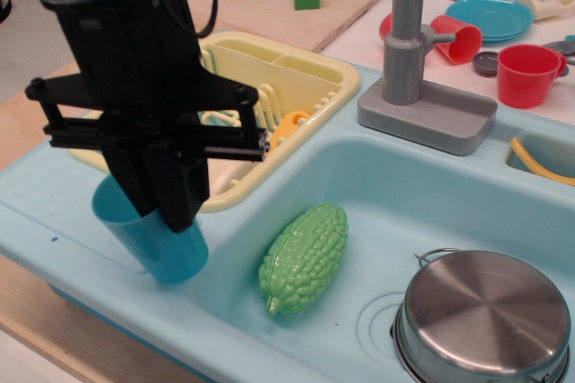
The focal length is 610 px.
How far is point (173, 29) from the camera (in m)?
0.238
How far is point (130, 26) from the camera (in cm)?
21.1
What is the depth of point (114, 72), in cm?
22.5
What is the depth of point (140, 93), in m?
0.229
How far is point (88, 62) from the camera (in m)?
0.225
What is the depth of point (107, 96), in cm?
23.5
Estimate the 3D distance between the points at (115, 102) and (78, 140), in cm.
4.1
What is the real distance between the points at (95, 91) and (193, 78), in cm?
3.8
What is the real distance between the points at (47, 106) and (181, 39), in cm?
6.6
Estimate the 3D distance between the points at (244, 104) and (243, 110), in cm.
0.6
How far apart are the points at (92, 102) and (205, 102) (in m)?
0.048
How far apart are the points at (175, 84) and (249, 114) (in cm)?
3.4
